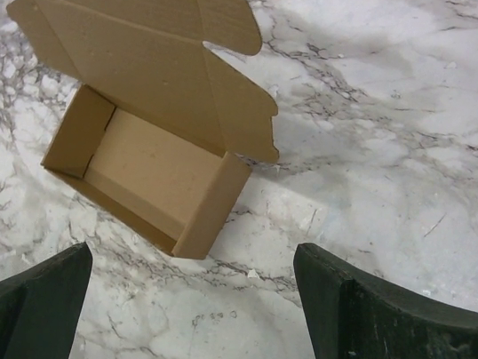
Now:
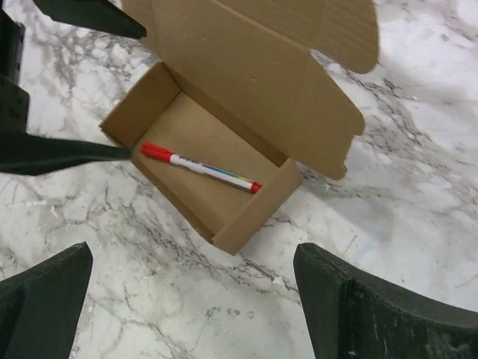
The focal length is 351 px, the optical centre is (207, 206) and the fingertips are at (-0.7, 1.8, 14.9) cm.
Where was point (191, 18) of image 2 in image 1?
[91, 36]
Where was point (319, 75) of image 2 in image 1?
[219, 65]
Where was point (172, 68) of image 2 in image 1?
[96, 88]
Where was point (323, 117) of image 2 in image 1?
[238, 105]
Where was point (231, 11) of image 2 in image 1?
[120, 21]
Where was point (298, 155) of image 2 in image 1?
[232, 147]
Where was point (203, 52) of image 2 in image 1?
[114, 67]
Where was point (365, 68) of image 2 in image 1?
[254, 49]
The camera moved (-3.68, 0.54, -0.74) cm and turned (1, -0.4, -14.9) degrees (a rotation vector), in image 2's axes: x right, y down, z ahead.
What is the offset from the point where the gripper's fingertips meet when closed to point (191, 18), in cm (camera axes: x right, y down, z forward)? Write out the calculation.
In image 1: (91, 36)
Lens distortion: small
Without the rotation = (91, 36) rotated by (-1, 0.4, 14.9) degrees = (141, 20)
Parallax in x = 141 - 191 = -50 px
Pixels from centre = 141 - 207 = -66 px
Depth = (focal length * move right - pixels from centre * move ahead) / parallax = (351 * (-3.68) - (-66) * (-0.74)) / (-50) = (-1291.68 - 48.84) / (-50) = -1340.52 / (-50) = 26.8 cm
Right of the camera ≈ -1.3 cm
Down from the camera ≈ -14.6 cm
Offset = (right, down, depth) - fingertips = (-1.3, -14.6, 26.8) - (-0.7, 1.8, 14.9) = (-0.6, -16.4, 11.9) cm
Would closing now pinch that exact spot? no
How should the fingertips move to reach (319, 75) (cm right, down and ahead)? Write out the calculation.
In image 1: (219, 65)
Lens distortion: small
Without the rotation = (219, 65) rotated by (-1, 0.4, 14.9) degrees = (256, 80)
Parallax in x = 256 - 319 = -63 px
Pixels from centre = 256 - 207 = 49 px
Depth = (focal length * move right - pixels from centre * move ahead) / parallax = (351 * (-3.68) - 49 * (-0.74)) / (-63) = (-1291.68 - (-36.26)) / (-63) = -1255.42 / (-63) = 19.9 cm
Right of the camera = (x - centre x) * depth / focal length = (319 - 207) * 19.9 / 351 = 6.3 cm
Down from the camera = (y - centre y) * depth / focal length = (75 - 206) * 19.9 / 351 = -7.4 cm
Offset = (right, down, depth) - fingertips = (6.3, -7.4, 19.9) - (-0.7, 1.8, 14.9) = (7.0, -9.2, 5.0) cm
Would closing now pinch that exact spot? no
